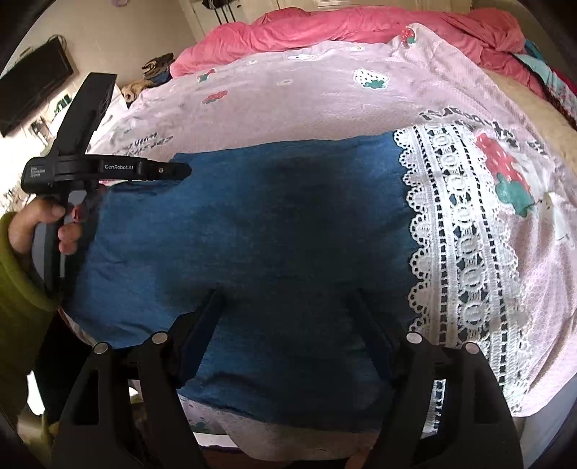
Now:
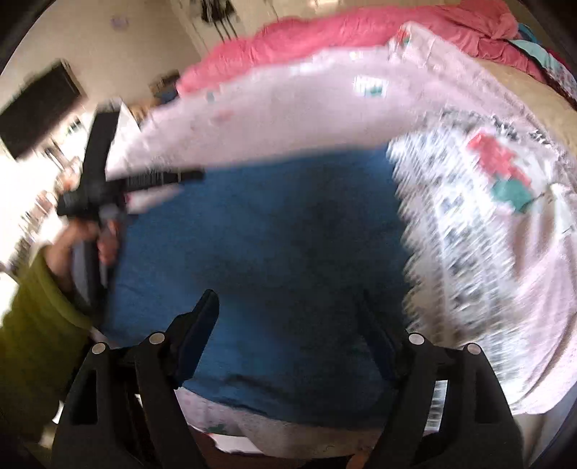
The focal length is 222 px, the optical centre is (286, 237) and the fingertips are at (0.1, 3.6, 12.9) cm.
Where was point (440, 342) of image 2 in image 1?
[444, 341]
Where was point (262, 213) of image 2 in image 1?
[253, 200]
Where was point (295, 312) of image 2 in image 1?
[289, 308]
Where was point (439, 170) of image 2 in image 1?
[446, 165]
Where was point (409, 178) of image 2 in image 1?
[414, 170]
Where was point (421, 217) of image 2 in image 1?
[426, 213]
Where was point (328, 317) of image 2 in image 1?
[326, 314]
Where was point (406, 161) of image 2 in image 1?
[412, 152]
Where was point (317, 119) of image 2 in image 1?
[315, 107]
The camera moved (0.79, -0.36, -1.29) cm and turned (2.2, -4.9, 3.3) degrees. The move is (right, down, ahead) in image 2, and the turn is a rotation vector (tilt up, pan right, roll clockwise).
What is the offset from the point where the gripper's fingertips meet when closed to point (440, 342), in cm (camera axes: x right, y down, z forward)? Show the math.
Match in image 1: (444, 341)
Lens distortion: too large to triangulate
Estimated depth ≈ 8.1 cm
Right of the camera ≈ 7.6 cm
Down from the camera ≈ 5.2 cm
From the fingertips = (right, down, depth) - fingertips = (7.6, 5.2, 8.1) - (0.1, 3.6, 12.9) = (7.5, 1.6, -4.8) cm
Is that point where the fingertips would close? no
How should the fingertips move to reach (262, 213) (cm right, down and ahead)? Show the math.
Match in image 1: (253, 200)
Lens distortion: small
Corrected for the turn = (253, 200) rotated by (-2.2, 4.9, -3.3) degrees = (271, 210)
Disparity in x = 271 - 262 = 9 px, too small to triangulate
Estimated depth ≈ 17.1 cm
Right of the camera = (x - centre x) × depth / focal length = (262 - 286) × 17.1 / 222 = -1.8 cm
Down from the camera = (y - centre y) × depth / focal length = (213 - 237) × 17.1 / 222 = -1.8 cm
From the fingertips = (right, down, depth) - fingertips = (-1.8, -1.8, 17.1) - (0.1, 3.6, 12.9) = (-1.9, -5.4, 4.2) cm
Is that point where the fingertips would close? no
